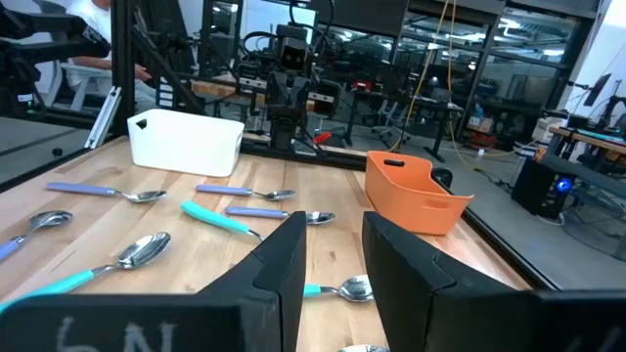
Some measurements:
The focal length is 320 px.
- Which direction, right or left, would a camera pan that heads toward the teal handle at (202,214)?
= left
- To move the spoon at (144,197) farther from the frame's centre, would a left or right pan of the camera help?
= right
